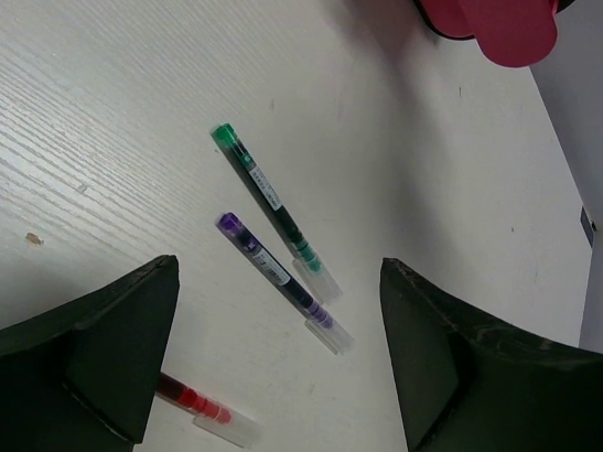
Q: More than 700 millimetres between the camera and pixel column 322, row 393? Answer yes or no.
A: no
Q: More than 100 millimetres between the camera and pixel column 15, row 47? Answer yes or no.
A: yes
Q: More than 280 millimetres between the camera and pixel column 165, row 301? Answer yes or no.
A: no
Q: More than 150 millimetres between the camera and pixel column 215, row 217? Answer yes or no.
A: yes
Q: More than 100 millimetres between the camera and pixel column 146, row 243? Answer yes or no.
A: yes
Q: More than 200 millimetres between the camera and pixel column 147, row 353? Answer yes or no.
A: no
